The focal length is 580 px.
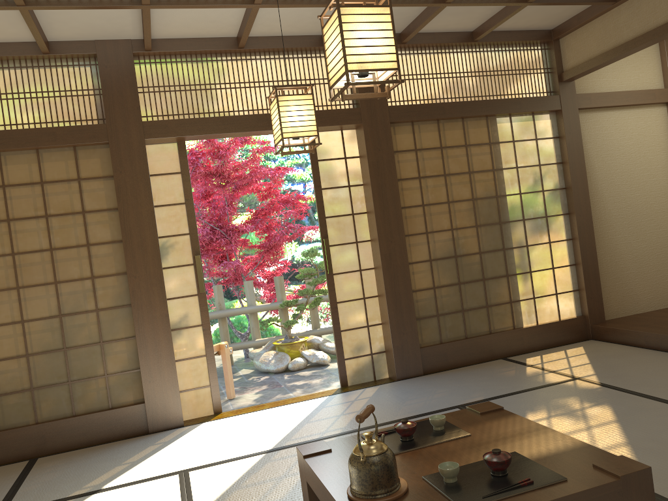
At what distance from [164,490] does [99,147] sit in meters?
2.58

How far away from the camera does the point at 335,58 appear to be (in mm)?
2243

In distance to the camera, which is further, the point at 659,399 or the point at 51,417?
the point at 51,417

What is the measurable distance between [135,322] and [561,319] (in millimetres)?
3872

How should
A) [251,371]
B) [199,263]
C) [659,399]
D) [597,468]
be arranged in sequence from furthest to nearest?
[251,371]
[199,263]
[659,399]
[597,468]

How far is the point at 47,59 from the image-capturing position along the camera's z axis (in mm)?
4330

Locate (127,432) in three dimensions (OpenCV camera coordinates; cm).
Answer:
(-156, 138, 437)

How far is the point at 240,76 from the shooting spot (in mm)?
4747

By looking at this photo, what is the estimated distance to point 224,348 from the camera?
18.1ft

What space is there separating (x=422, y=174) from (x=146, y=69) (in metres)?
2.47

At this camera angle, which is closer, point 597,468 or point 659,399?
point 597,468

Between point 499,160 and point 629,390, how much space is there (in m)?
2.41

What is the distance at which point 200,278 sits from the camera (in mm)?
4657

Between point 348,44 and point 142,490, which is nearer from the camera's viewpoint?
point 348,44

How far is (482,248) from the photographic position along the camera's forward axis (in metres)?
5.35

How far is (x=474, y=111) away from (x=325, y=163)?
57.5 inches

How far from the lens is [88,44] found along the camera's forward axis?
4.33 meters

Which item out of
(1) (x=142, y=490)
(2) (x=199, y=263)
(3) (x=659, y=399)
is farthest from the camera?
(2) (x=199, y=263)

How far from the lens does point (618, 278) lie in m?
5.77

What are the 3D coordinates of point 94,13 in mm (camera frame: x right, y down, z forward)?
(-1614, -1601, 3906)

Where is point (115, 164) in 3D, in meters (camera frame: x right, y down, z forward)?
(-1.65, -0.65, 4.36)

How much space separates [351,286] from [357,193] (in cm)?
82

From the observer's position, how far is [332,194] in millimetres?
5063
